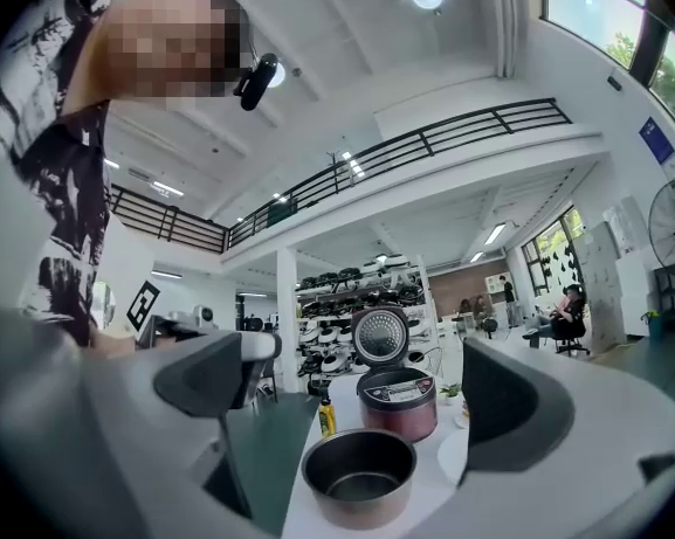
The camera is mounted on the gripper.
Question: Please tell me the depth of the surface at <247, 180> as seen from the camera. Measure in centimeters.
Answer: 442.7

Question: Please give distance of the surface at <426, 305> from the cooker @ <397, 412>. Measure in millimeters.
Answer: 1564

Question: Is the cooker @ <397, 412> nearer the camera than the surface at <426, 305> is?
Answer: yes

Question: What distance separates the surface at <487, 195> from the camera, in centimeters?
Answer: 211.0

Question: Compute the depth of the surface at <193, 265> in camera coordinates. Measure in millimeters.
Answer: 3452

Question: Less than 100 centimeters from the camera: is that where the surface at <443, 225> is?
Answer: no

